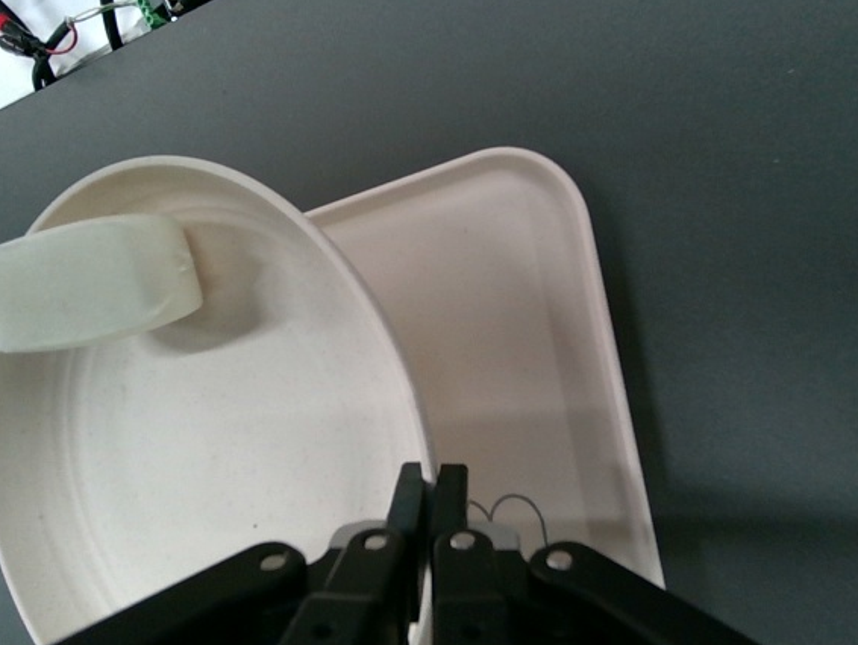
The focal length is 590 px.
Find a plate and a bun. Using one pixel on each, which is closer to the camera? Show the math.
Plate: pixel (199, 449), depth ≈ 21.4 cm
Bun: pixel (85, 290), depth ≈ 18.6 cm
Depths: 18.6 < 21.4
Closer: bun
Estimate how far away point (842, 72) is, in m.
0.18
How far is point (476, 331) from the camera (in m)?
0.22
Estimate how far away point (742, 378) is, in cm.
18.4
